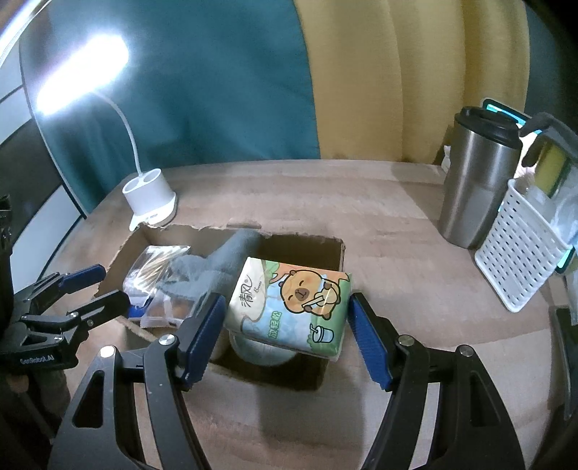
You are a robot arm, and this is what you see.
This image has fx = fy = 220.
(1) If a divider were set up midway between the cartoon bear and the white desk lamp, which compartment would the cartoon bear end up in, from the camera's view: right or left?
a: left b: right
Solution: b
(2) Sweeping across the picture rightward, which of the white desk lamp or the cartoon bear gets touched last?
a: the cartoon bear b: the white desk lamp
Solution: a
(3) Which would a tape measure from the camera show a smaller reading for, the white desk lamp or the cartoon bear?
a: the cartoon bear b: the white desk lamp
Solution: a
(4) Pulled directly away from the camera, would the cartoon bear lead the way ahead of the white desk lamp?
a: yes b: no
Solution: b
